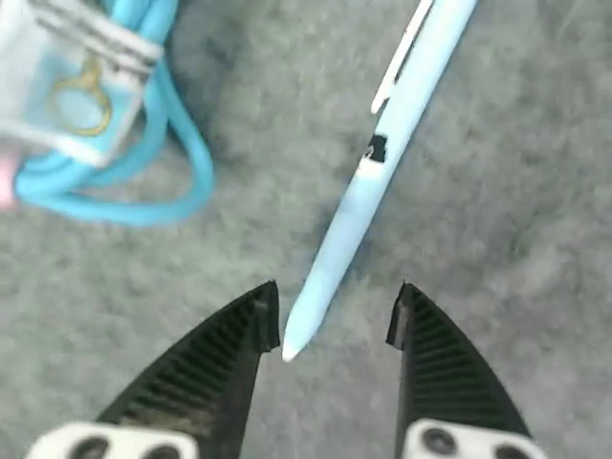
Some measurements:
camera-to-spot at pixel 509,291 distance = 15cm
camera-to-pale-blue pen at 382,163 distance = 14cm
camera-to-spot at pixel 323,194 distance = 14cm
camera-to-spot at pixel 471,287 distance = 15cm
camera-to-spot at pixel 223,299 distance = 15cm
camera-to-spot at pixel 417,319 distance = 12cm
